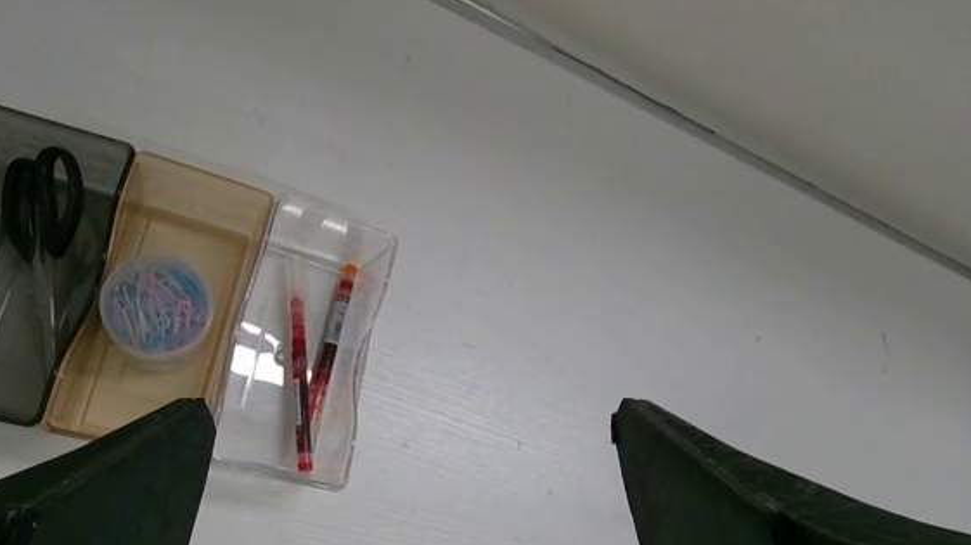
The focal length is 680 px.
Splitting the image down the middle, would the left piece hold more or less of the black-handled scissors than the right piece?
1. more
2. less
1.
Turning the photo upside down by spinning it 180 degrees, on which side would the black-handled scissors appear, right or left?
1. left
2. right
2.
